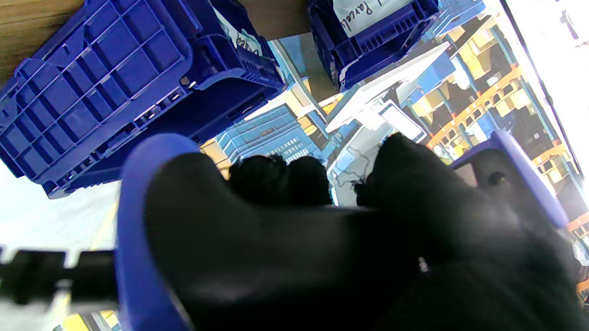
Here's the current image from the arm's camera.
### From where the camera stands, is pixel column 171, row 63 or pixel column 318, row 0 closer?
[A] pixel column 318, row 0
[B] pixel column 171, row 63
B

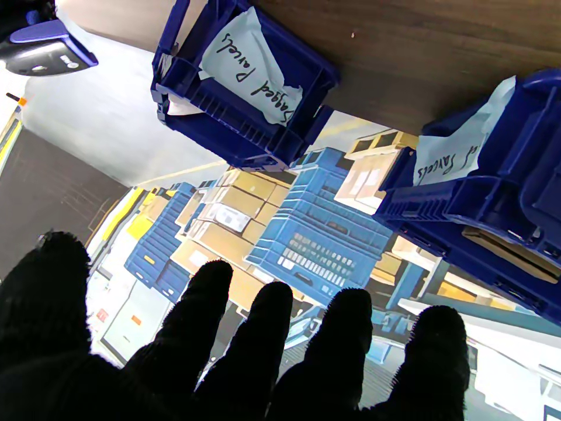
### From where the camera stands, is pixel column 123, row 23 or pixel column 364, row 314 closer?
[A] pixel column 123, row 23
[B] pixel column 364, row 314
B

